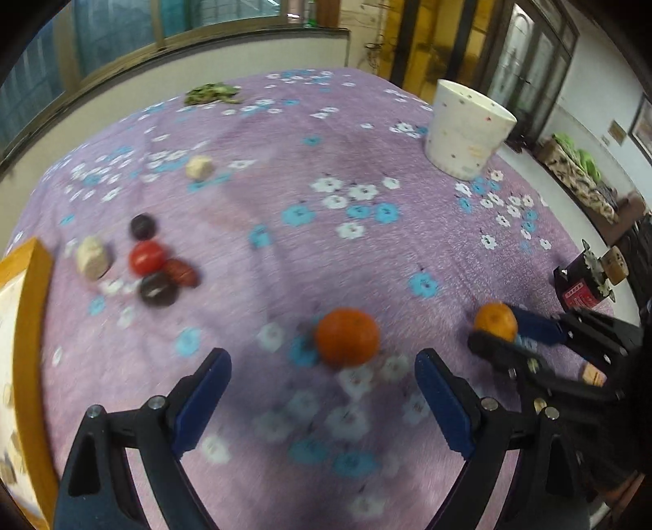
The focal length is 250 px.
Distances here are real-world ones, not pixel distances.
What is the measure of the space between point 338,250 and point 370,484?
0.160m

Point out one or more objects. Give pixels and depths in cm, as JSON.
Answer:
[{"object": "deeper orange", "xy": [347, 336], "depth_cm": 12.7}]

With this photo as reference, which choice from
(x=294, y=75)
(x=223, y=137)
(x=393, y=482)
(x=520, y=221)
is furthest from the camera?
(x=294, y=75)

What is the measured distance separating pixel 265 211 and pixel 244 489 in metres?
0.202

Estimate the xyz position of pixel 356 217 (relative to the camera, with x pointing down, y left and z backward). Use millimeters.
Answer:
(-53, -29, -203)

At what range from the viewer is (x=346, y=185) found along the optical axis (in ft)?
0.732

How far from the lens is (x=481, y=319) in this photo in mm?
132

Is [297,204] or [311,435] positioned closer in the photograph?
[311,435]

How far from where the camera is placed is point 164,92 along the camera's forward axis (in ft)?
2.304

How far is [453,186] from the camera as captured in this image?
0.240 meters

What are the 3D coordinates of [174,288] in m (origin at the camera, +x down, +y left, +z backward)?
(0.006, 0.101, -0.151)

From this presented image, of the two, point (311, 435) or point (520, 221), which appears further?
point (520, 221)

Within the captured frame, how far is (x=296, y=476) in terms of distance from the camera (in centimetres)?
10.8

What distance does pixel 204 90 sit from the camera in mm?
337

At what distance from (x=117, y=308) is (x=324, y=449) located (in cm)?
17.9

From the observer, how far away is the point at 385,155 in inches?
10.15

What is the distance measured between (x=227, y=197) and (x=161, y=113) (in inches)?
14.47

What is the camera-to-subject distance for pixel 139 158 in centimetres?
25.1
